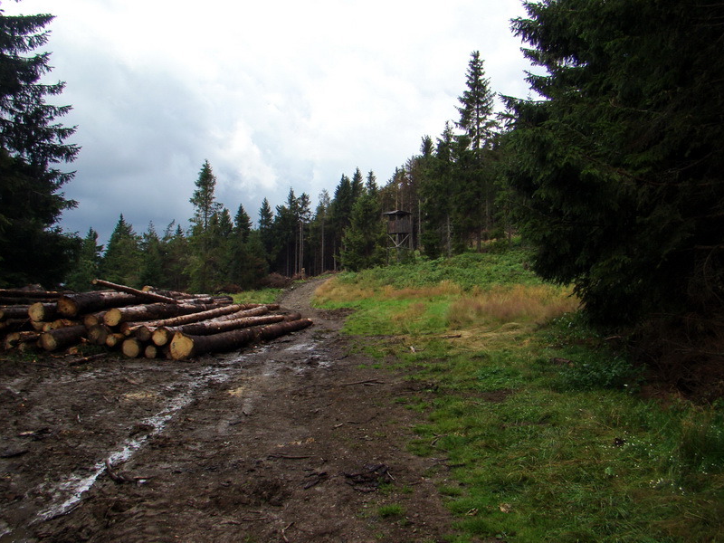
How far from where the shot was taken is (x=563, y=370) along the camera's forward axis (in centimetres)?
692

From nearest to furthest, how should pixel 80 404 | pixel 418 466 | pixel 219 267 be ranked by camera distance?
pixel 418 466
pixel 80 404
pixel 219 267

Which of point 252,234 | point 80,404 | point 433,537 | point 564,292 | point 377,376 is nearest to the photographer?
point 433,537

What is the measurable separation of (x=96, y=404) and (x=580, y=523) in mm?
6722

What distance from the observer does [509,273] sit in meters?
25.0

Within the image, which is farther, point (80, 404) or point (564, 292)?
point (564, 292)

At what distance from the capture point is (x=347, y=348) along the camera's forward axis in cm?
1165

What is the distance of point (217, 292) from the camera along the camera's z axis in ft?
147

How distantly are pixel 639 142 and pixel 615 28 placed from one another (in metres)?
2.09

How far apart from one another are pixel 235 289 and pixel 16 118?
28.4 m

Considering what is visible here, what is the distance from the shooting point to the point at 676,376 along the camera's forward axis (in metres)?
5.25

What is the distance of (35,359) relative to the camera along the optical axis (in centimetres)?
892

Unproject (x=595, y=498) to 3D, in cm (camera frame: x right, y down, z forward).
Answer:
(190, 185, 325)

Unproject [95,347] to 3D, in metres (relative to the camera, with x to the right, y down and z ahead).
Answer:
(-6.81, 1.93, 10.06)

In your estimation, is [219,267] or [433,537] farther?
[219,267]

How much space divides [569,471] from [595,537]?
1006mm

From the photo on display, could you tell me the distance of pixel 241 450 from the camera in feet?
15.8

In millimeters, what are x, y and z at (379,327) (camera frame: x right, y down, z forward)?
(669, 2129, 15194)

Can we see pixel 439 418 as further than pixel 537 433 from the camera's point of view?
Yes

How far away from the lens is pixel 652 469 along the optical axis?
358 centimetres

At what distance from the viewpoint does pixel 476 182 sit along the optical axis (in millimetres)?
37484

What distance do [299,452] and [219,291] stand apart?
141 feet

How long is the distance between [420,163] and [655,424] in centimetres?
5525
